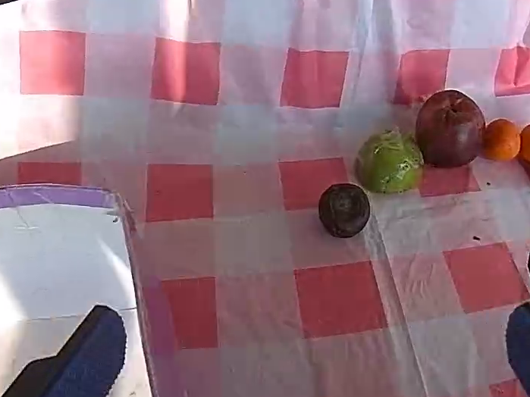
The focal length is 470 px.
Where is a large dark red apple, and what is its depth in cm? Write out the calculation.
Position in the image: (452, 120)
Edges: (447, 167), (452, 89)
Apparent size = √((452 - 447)² + (167 - 89)²) = 78 px
Actual size ≈ 6.8 cm
Distance from the camera = focal length × actual size / apparent size = 470 × 6.8 / 78 = 41.0 cm
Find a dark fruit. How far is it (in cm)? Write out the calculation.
Position in the image: (342, 205)
Edges: (344, 183), (344, 237)
Apparent size = 237 - 183 = 54 px
Actual size ≈ 4.0 cm
Distance from the camera = focal length × actual size / apparent size = 470 × 4.0 / 54 = 34.8 cm
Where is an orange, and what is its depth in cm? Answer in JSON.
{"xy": [502, 141], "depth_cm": 39.9}
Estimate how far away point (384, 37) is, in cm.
38.8
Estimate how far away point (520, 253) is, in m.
0.346
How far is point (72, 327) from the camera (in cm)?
28.3
